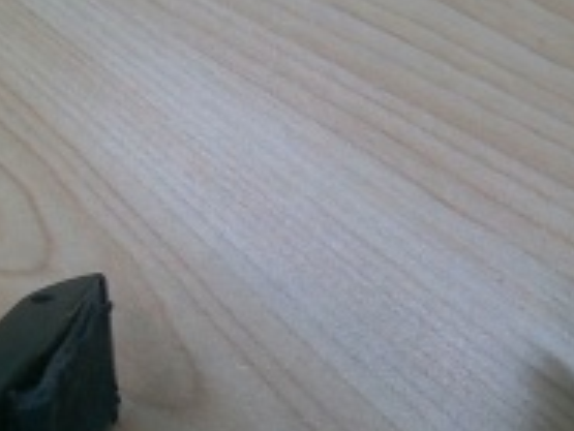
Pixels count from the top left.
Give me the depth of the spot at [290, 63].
0.142 meters
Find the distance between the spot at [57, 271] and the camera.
0.115 meters
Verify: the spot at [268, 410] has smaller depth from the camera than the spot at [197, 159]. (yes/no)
yes
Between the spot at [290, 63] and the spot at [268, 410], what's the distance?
0.074 meters
